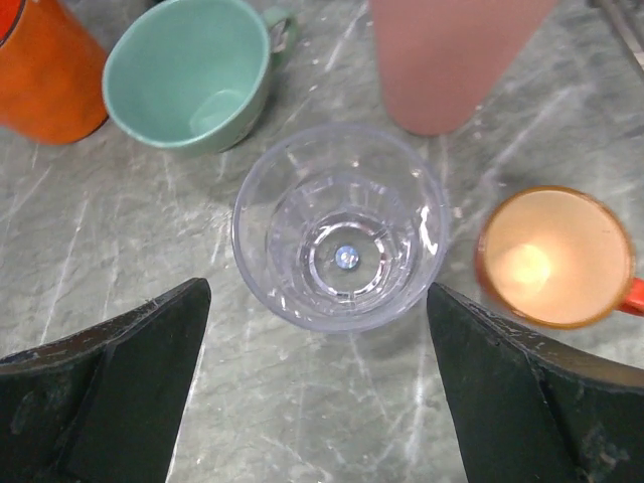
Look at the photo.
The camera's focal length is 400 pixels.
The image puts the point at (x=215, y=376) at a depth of 232 millimetres.
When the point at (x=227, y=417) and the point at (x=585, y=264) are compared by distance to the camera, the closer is the point at (x=585, y=264).
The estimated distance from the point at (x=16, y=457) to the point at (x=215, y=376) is 180 millimetres.
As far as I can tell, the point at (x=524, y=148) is 241 millimetres from the camera.
